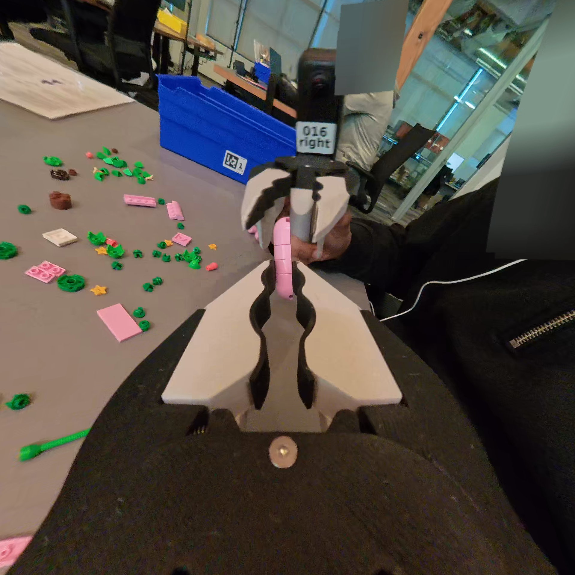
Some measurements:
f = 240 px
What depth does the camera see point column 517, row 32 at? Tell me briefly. About 3147 millimeters from the camera.
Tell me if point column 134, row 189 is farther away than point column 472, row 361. yes
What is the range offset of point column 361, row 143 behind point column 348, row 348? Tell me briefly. Estimated 1561 millimeters.
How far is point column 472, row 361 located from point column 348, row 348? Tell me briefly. Approximately 203 millimeters.
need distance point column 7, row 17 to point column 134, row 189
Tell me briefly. Around 2674 millimeters.
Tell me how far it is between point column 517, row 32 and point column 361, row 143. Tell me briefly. Looks like 3746 millimeters.
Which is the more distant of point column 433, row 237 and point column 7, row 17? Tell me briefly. Point column 7, row 17, I'd say.
